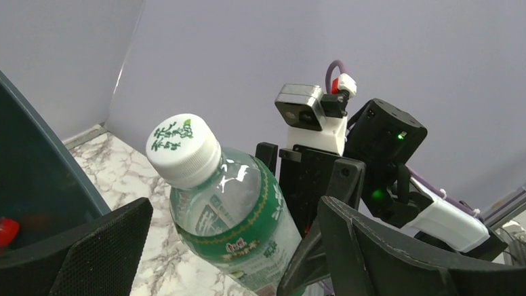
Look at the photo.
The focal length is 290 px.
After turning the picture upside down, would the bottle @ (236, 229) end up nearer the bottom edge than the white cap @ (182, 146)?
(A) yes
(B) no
B
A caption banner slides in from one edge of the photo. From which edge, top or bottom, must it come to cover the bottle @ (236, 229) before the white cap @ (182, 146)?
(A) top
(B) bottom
B
